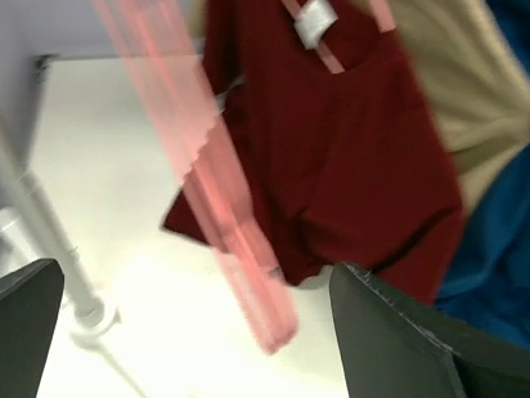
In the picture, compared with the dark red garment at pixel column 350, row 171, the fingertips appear lower.
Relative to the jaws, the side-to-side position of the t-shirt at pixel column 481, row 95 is 21 cm right.
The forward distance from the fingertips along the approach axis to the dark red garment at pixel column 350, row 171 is 20 cm.
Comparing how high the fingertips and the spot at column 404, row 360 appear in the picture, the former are higher.
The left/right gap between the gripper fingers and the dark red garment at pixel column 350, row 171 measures 11 cm right.
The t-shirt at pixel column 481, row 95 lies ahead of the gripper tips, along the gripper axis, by 22 cm.
